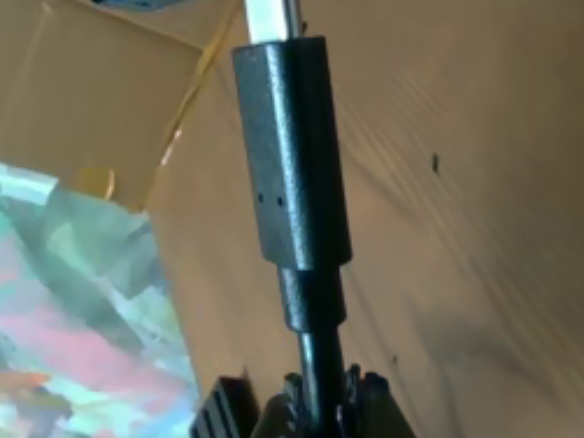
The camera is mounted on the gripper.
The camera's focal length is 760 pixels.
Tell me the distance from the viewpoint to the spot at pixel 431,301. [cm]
43.7 centimetres
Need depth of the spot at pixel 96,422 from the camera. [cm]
111.3 centimetres
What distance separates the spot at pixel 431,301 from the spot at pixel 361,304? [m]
0.065 metres
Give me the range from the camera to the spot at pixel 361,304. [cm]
49.1 centimetres
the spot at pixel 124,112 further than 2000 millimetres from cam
no
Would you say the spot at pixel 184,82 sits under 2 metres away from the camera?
yes
